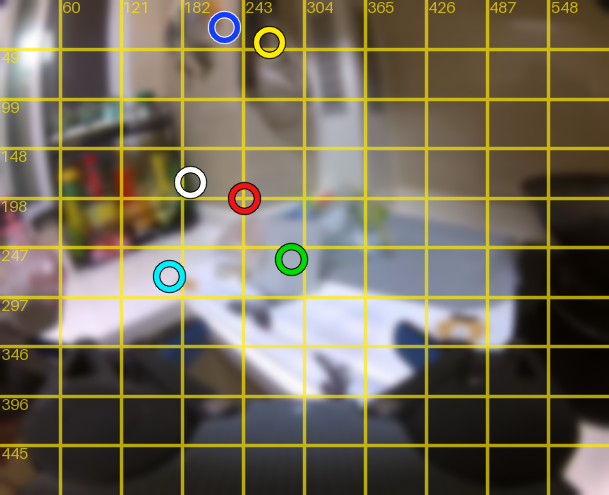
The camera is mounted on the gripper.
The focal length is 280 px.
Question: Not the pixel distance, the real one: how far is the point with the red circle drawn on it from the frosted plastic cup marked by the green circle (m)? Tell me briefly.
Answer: Roughly 0.32m.

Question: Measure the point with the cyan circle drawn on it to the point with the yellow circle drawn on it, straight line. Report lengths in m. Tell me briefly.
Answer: Straight line: 0.57m.

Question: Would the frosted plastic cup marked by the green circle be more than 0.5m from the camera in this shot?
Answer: nope

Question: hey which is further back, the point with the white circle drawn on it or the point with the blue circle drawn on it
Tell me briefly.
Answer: The point with the white circle drawn on it sits farther back.

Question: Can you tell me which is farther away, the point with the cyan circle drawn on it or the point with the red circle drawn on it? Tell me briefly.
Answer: The point with the red circle drawn on it is farther.

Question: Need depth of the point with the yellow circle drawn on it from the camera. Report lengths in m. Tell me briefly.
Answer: Estimated at 0.53m.

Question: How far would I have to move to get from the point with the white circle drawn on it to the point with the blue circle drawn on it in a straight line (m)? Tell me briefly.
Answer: It comes to 0.50m.

